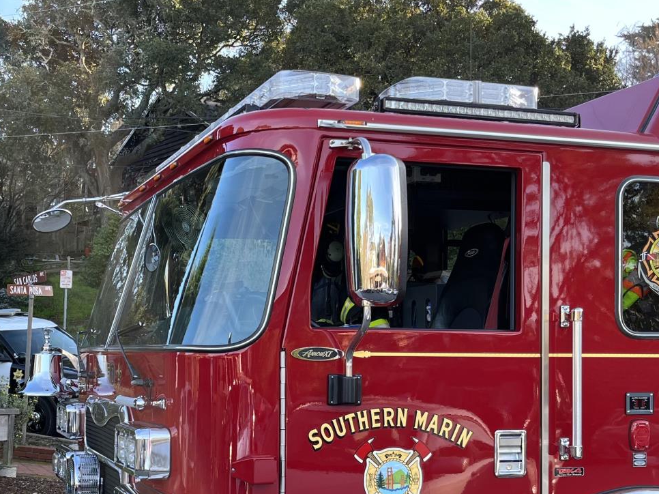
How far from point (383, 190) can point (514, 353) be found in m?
0.89

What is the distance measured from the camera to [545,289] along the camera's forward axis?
3406 mm

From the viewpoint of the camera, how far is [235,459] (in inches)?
114

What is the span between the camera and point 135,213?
4376 millimetres

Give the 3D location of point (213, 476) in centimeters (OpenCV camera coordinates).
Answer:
(-37, 73, 292)

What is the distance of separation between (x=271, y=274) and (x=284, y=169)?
36cm

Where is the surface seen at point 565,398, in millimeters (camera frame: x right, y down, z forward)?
(829, 537, 3382)

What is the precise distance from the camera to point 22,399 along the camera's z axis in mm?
10592

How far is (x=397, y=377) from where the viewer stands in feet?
10.3

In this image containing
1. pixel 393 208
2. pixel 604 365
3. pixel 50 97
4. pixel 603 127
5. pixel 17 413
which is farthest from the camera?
pixel 50 97

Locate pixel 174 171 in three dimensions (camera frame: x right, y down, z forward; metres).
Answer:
(-0.63, -0.31, 3.83)

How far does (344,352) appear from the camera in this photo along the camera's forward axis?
3.06 metres

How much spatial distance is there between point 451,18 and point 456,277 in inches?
970

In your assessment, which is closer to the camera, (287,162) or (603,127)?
(287,162)

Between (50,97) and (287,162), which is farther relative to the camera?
(50,97)

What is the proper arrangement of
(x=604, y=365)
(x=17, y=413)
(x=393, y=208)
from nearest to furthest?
(x=393, y=208), (x=604, y=365), (x=17, y=413)

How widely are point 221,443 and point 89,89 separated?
35.9m

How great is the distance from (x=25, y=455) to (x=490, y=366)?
33.3ft

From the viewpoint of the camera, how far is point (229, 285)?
3150mm

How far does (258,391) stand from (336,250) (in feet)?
1.91

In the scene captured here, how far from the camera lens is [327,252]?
321 cm

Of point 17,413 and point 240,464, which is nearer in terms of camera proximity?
point 240,464

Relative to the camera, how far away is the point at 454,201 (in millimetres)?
3474
